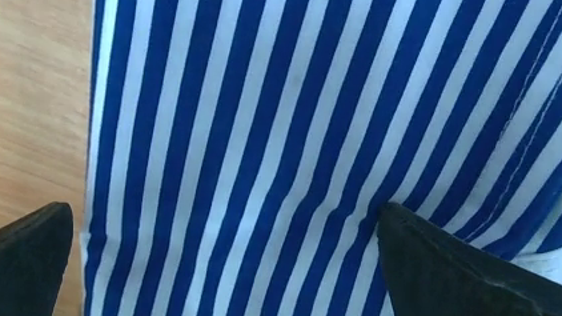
My fingers vs the blue-and-white striped cloth at column 348, row 23: how far apart, left to right?
1. 3.1 cm to the right 2. 3.1 cm to the left
1
How much more must the gripper move forward for its fingers to be level with the blue-and-white striped cloth at column 348, row 23?
1. 2.2 cm 2. 4.1 cm
1
